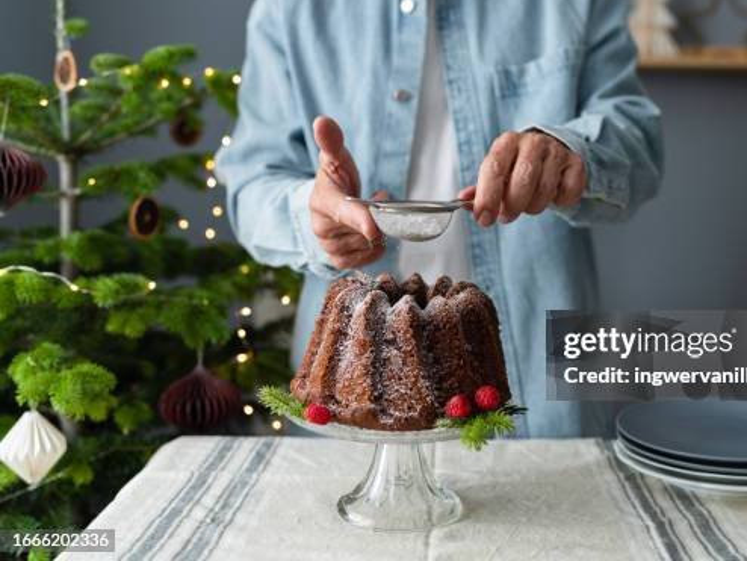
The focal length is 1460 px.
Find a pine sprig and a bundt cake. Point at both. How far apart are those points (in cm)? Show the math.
Pine sprig: at (483, 425), depth: about 139.6 cm
Bundt cake: at (399, 351), depth: about 144.7 cm
Gap across the image: about 10.6 cm
Depth gap = 144.7 - 139.6 = 5.1 cm
Distance = sqrt(gap across the image^2 + depth gap^2) = sqrt(10.6^2 + 5.1^2) = 11.8 cm
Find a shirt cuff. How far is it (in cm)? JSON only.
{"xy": [307, 232], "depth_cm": 175.8}
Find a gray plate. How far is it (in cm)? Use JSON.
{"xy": [726, 433], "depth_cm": 162.2}
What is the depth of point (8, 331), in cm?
194.9
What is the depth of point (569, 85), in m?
1.949
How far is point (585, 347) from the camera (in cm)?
168.1
